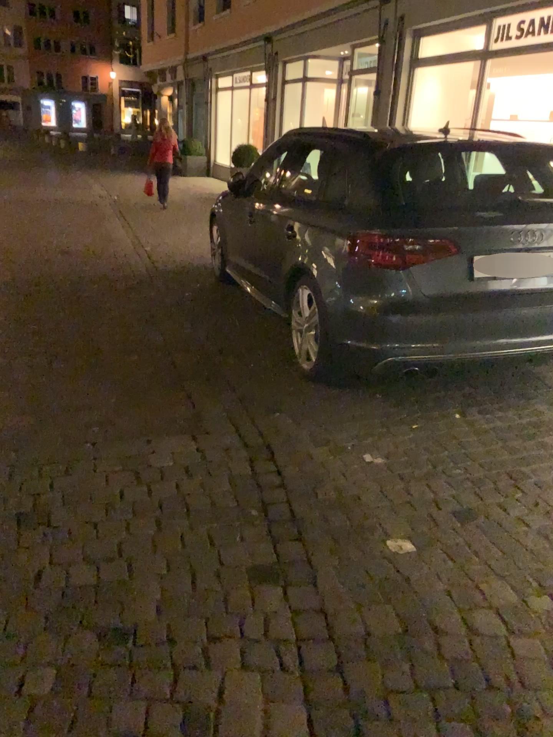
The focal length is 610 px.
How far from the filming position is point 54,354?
375cm

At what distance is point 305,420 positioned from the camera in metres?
3.08

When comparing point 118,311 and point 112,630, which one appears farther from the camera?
point 118,311

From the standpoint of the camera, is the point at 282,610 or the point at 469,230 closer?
the point at 282,610

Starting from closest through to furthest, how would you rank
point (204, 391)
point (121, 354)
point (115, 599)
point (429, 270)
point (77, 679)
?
point (77, 679)
point (115, 599)
point (429, 270)
point (204, 391)
point (121, 354)

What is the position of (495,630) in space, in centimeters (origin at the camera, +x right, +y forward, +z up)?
(65, 180, -79)

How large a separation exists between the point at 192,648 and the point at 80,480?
38.5 inches

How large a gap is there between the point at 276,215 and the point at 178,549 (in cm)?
246

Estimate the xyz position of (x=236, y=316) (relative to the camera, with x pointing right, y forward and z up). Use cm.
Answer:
(-31, 480, 34)

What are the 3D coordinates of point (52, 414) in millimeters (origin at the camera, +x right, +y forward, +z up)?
(-1085, 2969, -263)

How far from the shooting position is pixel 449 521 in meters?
2.31

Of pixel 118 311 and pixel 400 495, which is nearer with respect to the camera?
pixel 400 495

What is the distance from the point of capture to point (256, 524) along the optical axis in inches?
89.4

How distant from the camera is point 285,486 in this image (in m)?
2.52

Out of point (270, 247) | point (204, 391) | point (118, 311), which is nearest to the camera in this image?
point (204, 391)

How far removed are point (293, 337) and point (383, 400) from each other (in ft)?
2.49

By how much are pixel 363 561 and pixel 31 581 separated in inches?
42.0

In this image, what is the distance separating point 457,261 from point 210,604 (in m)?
1.94

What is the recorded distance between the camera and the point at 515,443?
114 inches

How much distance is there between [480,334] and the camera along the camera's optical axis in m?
2.97

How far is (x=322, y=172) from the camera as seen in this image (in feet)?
11.8

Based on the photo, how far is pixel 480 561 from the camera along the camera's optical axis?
82.4 inches

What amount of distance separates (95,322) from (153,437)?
1877 millimetres
